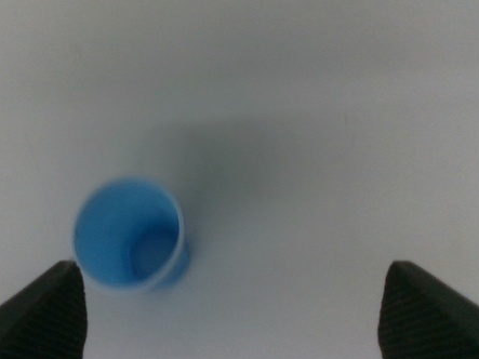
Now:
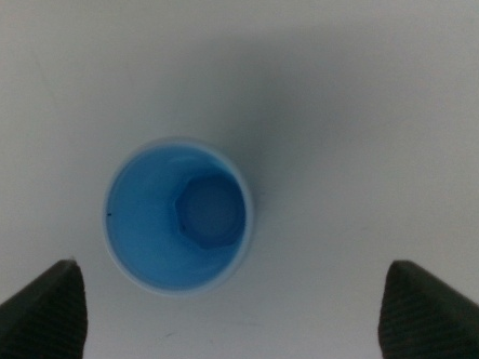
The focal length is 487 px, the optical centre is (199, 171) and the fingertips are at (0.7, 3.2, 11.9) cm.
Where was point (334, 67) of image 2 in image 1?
[252, 147]
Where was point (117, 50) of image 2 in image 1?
[91, 132]
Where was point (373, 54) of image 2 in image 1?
[279, 139]
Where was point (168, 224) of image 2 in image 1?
[122, 265]
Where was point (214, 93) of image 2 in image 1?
[165, 164]
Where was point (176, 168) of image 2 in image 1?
[133, 214]
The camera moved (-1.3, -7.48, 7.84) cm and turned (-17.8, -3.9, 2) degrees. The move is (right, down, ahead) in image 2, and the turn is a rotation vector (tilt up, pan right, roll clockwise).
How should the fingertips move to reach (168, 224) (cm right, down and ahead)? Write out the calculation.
In image 1: (122, 265)
Lens distortion: small
Corrected for the turn = (122, 265) rotated by (17.8, 3.9, -2) degrees = (157, 114)
Shift in y = 114 − 224 = -110 px
Pixels from centre = 114 − 171 = -57 px
Depth = (focal length × move down − pixels from centre × move ahead) ÷ shift = (487 × (-7.48) − (-57) × 7.84) ÷ (-110) = (-3642.76 − (-446.88)) ÷ (-110) = -3195.88 ÷ (-110) = 29.1 cm
Right of the camera = (x − centre x) × depth ÷ focal length = (168 − 199) × 29.1 ÷ 487 = -1.9 cm
Down from the camera = (y − centre y) × depth ÷ focal length = (224 − 171) × 29.1 ÷ 487 = 3.2 cm
Offset = (right, down, depth) − fingertips = (-1.9, 3.2, 29.1) − (0.7, 3.2, 11.9) = (-2.6, 0.0, 17.2) cm
Between the fingers? no
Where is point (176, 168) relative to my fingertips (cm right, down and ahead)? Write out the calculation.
In image 1: (133, 214)
Lens distortion: small
Corrected for the turn = (133, 214) rotated by (17.8, 3.9, -2) degrees = (165, 63)
Shift in y = 63 − 168 = -105 px
Pixels from centre = 63 − 171 = -108 px
Depth = (focal length × move down − pixels from centre × move ahead) ÷ shift = (487 × (-7.48) − (-108) × 7.84) ÷ (-105) = (-3642.76 − (-846.72)) ÷ (-105) = -2796.04 ÷ (-105) = 26.6 cm
Right of the camera = (x − centre x) × depth ÷ focal length = (176 − 199) × 26.6 ÷ 487 = -1.3 cm
Down from the camera = (y − centre y) × depth ÷ focal length = (168 − 171) × 26.6 ÷ 487 = -0.2 cm
Offset = (right, down, depth) − fingertips = (-1.3, -0.2, 26.6) − (0.7, 3.2, 11.9) = (-2.0, -3.4, 14.7) cm
Between the fingers? no
